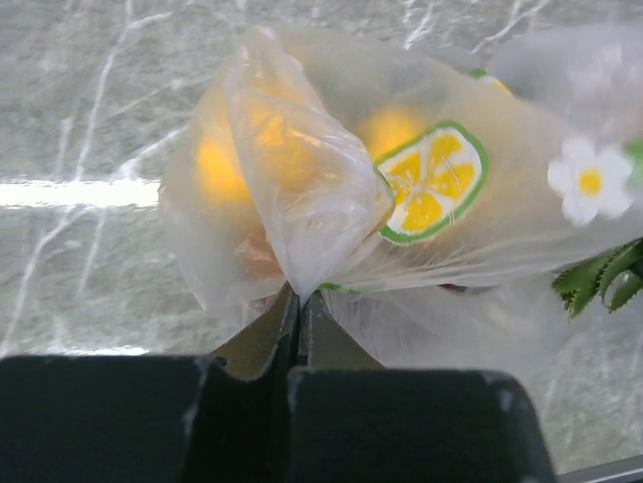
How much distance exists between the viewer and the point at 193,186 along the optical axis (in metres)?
0.236

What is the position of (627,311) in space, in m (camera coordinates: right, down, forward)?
(0.293, 0.064, 0.370)

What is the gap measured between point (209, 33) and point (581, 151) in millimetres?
256

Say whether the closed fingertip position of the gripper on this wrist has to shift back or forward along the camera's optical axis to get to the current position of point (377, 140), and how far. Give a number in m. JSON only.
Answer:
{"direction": "forward", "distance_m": 0.074}

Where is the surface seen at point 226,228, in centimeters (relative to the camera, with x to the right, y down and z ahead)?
(-5.4, -0.9, 22.8)

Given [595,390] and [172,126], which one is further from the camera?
[595,390]

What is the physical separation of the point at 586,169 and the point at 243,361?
0.259 m

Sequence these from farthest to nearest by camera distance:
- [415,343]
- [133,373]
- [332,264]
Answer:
[415,343] > [332,264] > [133,373]

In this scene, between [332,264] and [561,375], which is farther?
[561,375]

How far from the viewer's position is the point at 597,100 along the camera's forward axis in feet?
0.819

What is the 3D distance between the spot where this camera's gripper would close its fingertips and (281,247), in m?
0.019

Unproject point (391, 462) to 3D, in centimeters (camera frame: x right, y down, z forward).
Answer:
(0.6, 1.7, 3.0)

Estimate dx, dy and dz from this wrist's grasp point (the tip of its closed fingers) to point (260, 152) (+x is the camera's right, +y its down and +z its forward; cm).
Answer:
(-2.4, -6.3, 4.6)

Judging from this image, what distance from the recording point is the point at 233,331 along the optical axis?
26.8cm

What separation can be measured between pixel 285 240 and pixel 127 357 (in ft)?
0.392

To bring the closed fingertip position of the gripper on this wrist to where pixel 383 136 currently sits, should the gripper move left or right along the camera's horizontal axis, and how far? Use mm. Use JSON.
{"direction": "right", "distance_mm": 42}

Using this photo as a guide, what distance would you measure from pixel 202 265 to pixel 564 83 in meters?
0.261

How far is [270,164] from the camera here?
0.192 metres

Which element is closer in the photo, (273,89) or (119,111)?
(273,89)

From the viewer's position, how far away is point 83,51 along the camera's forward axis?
24.3 centimetres

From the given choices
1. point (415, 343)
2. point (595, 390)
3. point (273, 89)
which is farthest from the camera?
point (595, 390)

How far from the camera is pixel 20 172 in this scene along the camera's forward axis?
0.233m

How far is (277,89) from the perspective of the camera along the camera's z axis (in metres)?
0.209

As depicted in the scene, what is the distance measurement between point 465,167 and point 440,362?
0.143 m

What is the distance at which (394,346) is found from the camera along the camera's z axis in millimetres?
269

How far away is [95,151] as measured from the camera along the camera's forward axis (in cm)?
24.5

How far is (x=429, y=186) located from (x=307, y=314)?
0.137 metres
